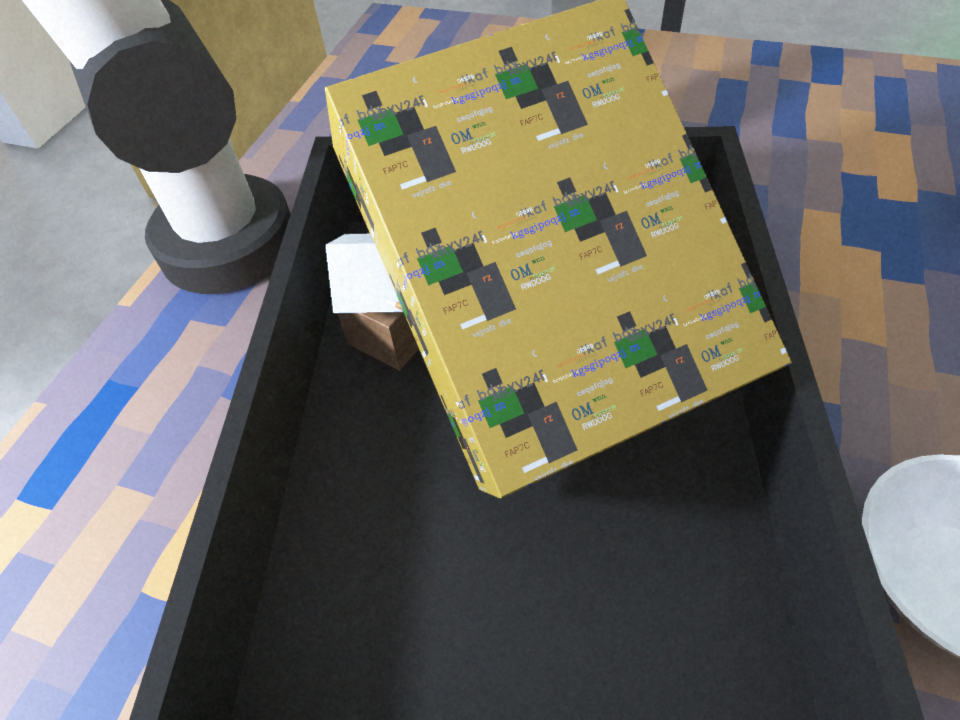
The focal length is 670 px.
Straight-line distance, the box seen at <551, 240> to pixel <535, 308>?
Answer:
Somewhere around 1.3 inches.
Straight-line distance, pixel <674, 706> to pixel <640, 257>?
Answer:
Somewhere around 8.4 inches.
Straight-line distance, pixel <369, 647> to pixel <625, 381>?
Answer:
Somewhere around 7.3 inches.
Straight-line distance, pixel <536, 71> to pixel <424, 697>?
Answer:
Somewhere around 12.1 inches.
Depth reading at the box seen at <551, 240>?
Answer:
Close to 12.3 inches.
